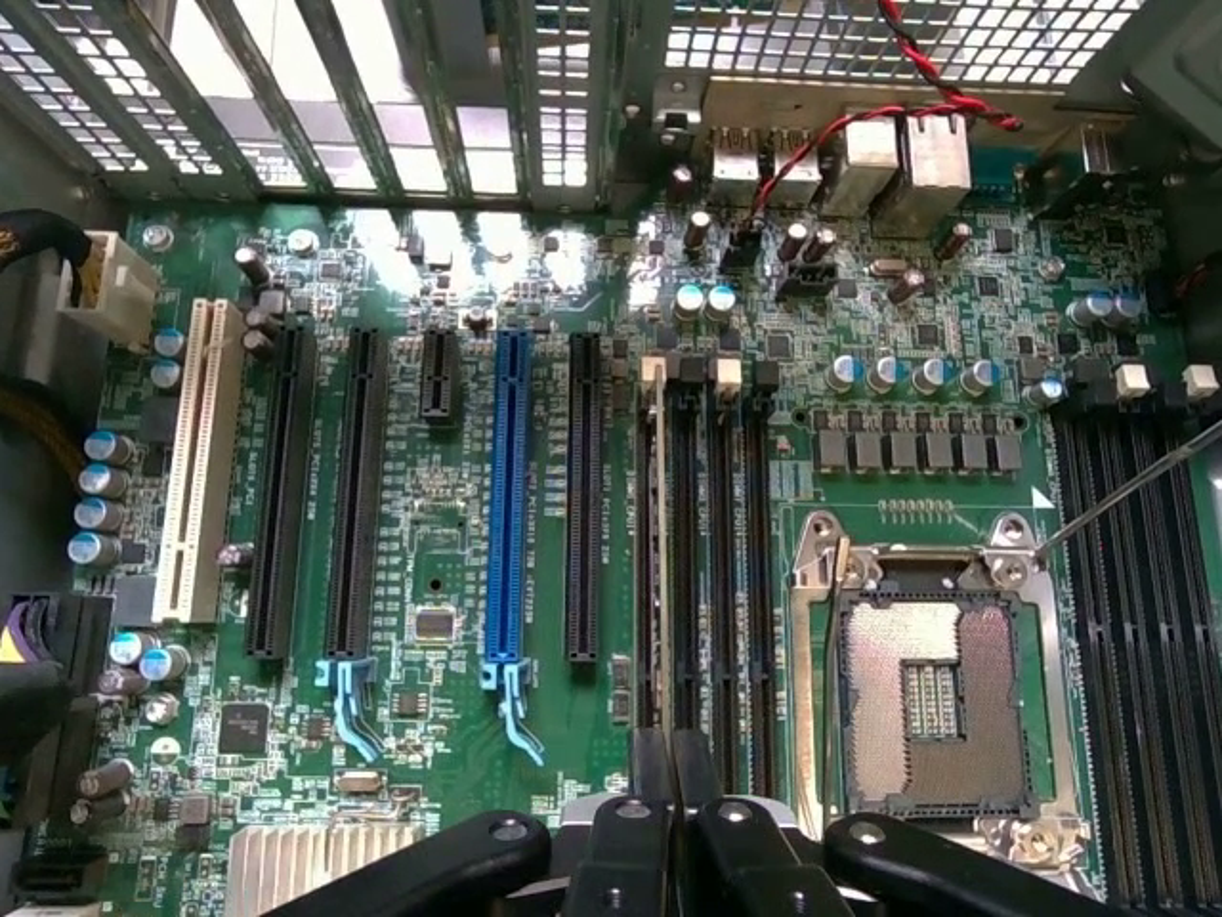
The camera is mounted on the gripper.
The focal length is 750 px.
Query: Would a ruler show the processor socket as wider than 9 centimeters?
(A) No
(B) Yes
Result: A
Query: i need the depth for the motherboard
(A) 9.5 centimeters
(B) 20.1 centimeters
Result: B
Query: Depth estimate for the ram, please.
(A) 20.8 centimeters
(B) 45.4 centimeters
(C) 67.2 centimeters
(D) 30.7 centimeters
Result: A
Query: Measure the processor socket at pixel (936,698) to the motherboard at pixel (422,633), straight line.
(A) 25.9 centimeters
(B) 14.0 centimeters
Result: B
